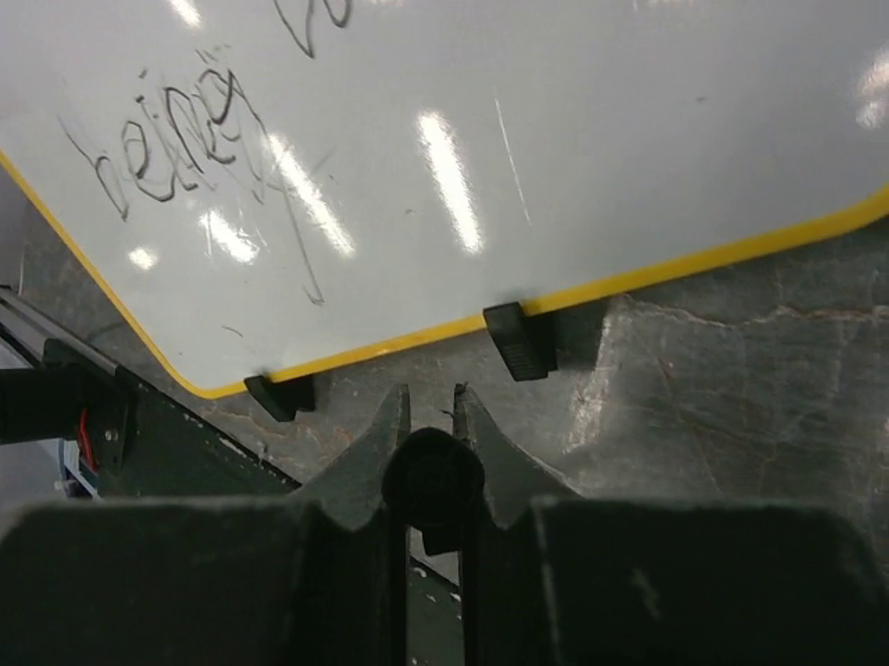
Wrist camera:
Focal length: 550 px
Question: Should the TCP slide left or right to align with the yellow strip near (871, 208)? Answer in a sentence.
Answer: In this image, the yellow strip near (871, 208) sits on the gripper's right.

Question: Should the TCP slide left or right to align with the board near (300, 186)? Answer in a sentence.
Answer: In this image, the board near (300, 186) sits on the gripper's left.

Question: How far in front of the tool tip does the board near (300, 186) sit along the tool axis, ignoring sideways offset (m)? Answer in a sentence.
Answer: The forward distance from the fingertips along the approach axis to the board near (300, 186) is 0.090 metres.

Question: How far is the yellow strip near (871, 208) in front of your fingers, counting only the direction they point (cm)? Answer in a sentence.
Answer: Ignoring sideways offset, the yellow strip near (871, 208) is ahead of the fingertips along the tool axis by 2.8 centimetres.

